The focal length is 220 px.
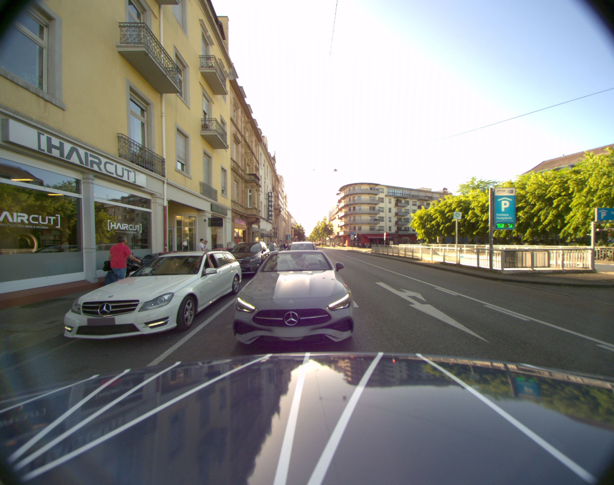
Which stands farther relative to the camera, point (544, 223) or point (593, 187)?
point (544, 223)

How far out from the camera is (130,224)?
36.7 ft

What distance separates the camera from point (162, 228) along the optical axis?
9986mm

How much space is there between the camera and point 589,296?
6.55m

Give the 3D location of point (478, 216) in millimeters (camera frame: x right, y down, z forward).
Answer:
(19487, -3277, 24676)

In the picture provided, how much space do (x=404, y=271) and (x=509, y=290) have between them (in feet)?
15.8

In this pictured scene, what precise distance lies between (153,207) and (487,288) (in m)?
13.9

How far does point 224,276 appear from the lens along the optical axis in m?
5.94

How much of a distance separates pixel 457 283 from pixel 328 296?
814cm

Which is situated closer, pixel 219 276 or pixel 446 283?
pixel 219 276

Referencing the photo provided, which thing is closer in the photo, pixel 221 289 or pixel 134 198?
pixel 221 289

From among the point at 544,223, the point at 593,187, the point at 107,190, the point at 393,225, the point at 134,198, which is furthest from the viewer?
the point at 393,225

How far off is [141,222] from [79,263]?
123 inches

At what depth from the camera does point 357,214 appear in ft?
201

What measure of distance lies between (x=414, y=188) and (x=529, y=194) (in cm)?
5227

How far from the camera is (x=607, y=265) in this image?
11.9 meters

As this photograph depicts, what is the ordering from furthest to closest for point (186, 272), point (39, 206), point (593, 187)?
point (593, 187), point (39, 206), point (186, 272)

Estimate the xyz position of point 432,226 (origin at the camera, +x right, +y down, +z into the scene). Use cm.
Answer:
(1783, -267, 3096)

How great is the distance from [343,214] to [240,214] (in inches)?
1827

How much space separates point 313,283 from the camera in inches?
152

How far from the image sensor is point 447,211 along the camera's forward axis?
28.5m

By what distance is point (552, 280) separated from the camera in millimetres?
8493

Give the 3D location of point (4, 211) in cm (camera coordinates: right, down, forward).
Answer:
(-1196, -133, 850)
